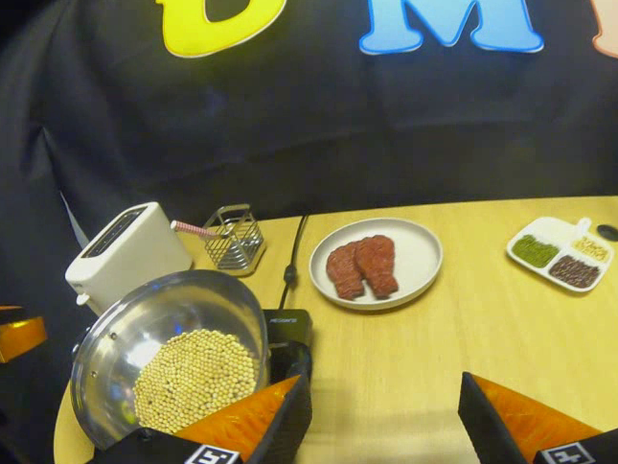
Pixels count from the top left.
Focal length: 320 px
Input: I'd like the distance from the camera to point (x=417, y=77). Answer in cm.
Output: 48.8 centimetres
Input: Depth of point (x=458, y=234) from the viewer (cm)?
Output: 50.7 centimetres
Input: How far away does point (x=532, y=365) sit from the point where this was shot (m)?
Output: 0.248 metres
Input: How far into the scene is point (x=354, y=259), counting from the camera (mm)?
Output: 474 millimetres
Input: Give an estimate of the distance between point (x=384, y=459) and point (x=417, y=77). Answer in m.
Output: 0.661 metres
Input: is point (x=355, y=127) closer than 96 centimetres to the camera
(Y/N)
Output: Y
